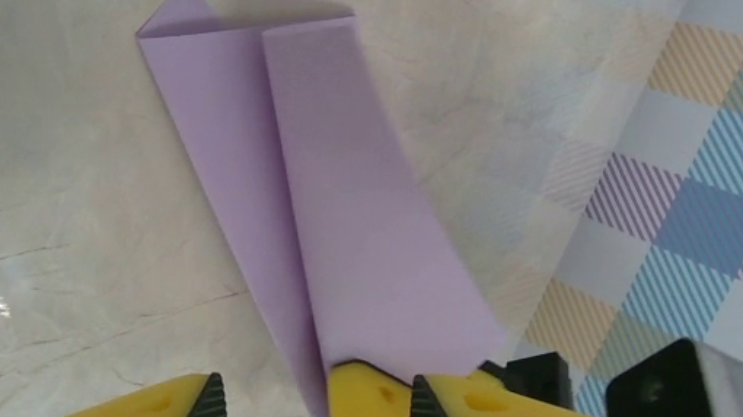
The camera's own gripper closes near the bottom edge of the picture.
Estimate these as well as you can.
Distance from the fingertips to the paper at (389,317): 0.09 m.
